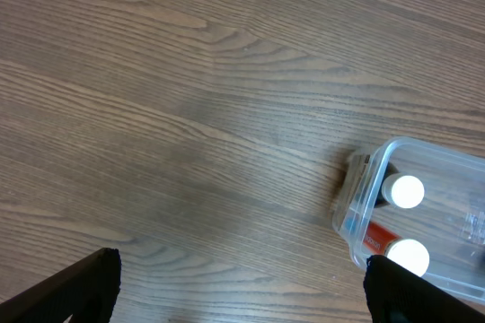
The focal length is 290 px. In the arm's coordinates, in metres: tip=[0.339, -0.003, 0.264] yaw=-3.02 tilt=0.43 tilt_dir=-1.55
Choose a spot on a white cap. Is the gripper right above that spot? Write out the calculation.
White cap: pixel (407, 252)
Going straight down, the gripper lands at: (231, 182)
Gap right in the picture ≈ 0.141 m
Gap up in the picture ≈ -0.042 m
Picture right, in the arm's axes = (cos(yaw), sin(yaw)) = (cos(-3.02), sin(-3.02)) = (-0.993, -0.121)
Picture up, in the arm's axes = (-sin(yaw), cos(yaw)) = (0.121, -0.993)
Move = gap right × picture right + gap up × picture up = 0.141 × (-0.993, -0.121) + (-0.042) × (0.121, -0.993) = (-0.145, 0.025) m
Goal = tip + move = (0.339, -0.003) + (-0.145, 0.025) = (0.194, 0.022) m
Distance to move = √((-0.145)² + 0.025²) = 0.147 m
Lined up (within 0.02 m)? 0.147 ≥ 0.02, so no
